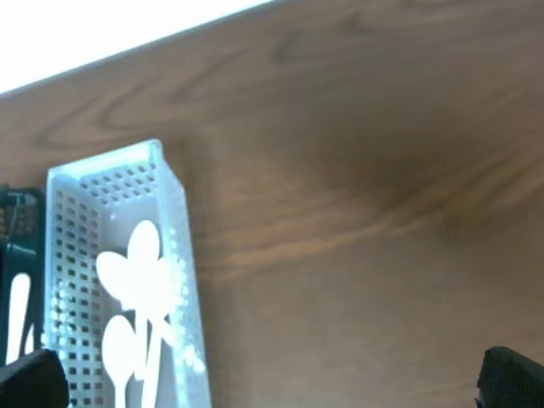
lateral offset of the white spoon seen at [119, 339] from the gripper fingers?
15.5 centimeters left
remaining end effector advance to the white spoon seen at [119, 339]?
30.0 centimeters
